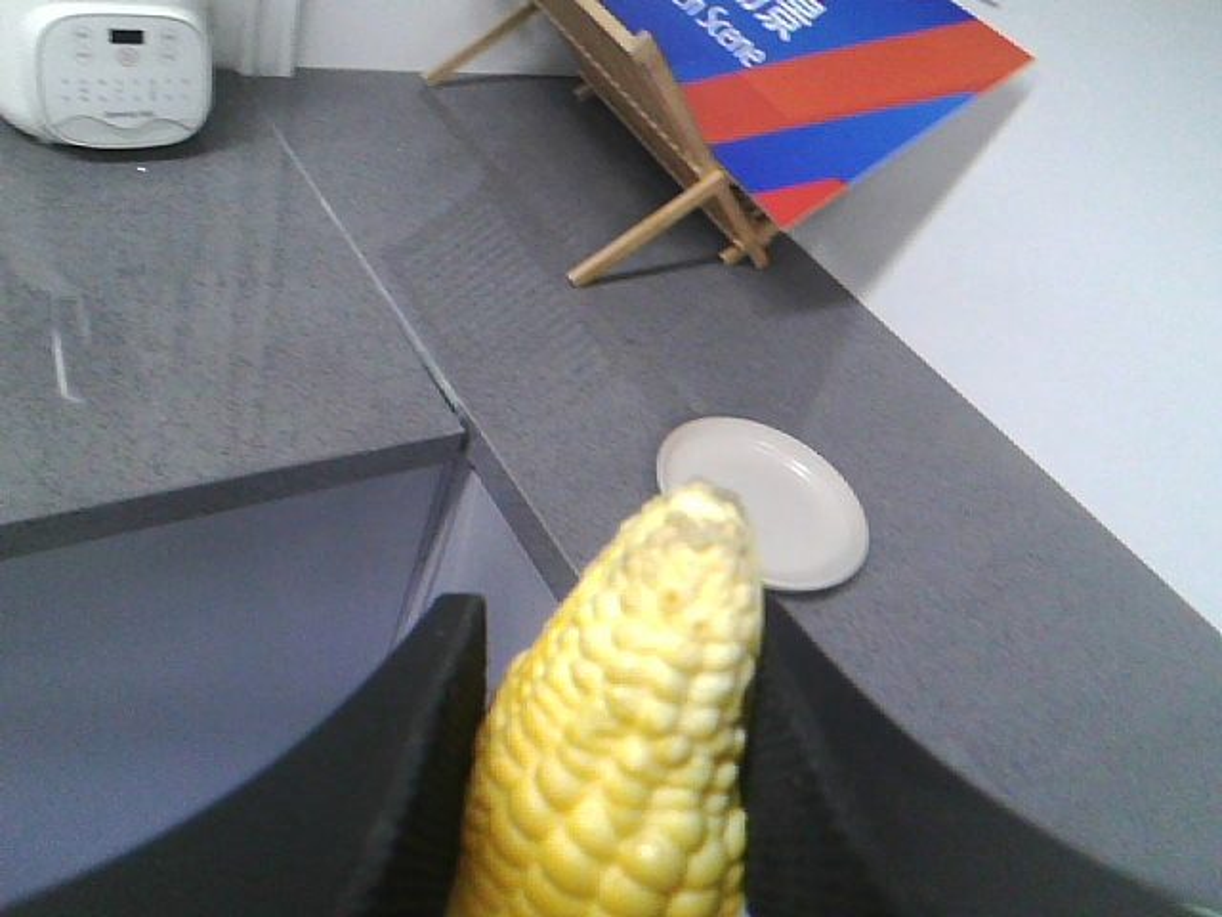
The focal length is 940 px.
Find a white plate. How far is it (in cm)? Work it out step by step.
Location: (804, 511)
Endpoints: (687, 422), (851, 574)
Size in pixels = sqrt((851 - 687)^2 + (574 - 422)^2) = 224 px
Physical size ≈ 20.2 cm
Depth = focal length * physical size / size in pixels = 940 * 20.2 / 224 = 84.8 cm
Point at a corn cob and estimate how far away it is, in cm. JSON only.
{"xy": [604, 807], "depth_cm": 9.5}
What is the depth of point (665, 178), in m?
1.278
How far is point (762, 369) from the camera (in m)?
1.035
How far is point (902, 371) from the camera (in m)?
1.124
